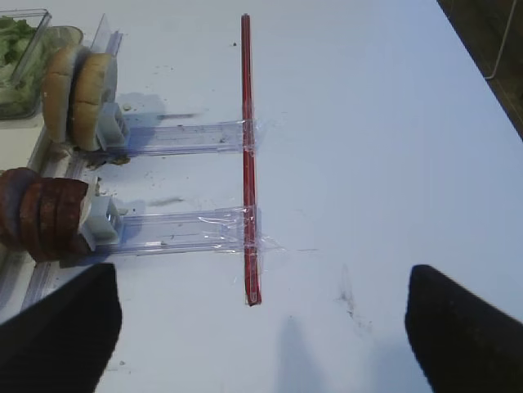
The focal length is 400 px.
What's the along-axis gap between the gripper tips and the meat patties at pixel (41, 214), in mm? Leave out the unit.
137
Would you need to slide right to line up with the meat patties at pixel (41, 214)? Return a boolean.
false
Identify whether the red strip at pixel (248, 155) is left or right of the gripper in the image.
left
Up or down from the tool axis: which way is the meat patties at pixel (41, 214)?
down
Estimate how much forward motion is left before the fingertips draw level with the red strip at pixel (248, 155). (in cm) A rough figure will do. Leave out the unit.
25
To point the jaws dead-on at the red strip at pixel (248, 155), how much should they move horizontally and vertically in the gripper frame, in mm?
left: 13 / down: 36
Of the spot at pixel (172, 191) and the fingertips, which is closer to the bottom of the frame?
the fingertips
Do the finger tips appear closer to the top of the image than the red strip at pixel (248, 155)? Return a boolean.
false
